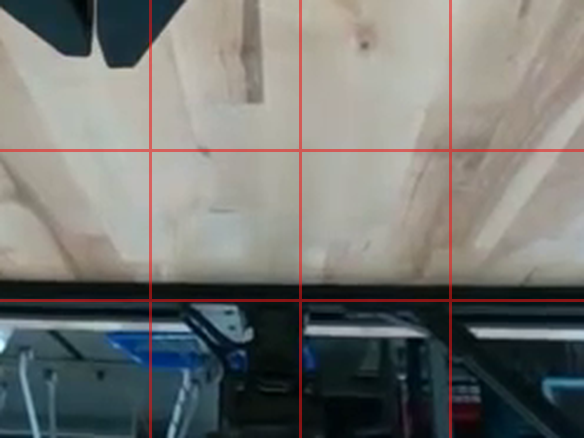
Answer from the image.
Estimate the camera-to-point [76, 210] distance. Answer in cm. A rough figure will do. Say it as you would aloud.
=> fifty-six centimetres
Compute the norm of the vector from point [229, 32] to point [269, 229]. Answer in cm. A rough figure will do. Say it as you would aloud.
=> twenty-six centimetres
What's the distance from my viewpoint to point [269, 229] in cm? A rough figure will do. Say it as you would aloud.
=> sixty centimetres
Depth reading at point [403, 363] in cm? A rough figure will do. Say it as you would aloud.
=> three hundred three centimetres
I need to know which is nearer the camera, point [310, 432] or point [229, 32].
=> point [229, 32]
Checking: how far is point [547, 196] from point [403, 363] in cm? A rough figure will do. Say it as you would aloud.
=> two hundred fifty-five centimetres
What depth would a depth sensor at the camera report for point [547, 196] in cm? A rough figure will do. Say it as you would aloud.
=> fifty-five centimetres
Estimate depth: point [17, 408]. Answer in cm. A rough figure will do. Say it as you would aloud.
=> four hundred seventy-seven centimetres
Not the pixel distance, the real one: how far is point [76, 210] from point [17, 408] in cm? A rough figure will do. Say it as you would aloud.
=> four hundred sixty-six centimetres
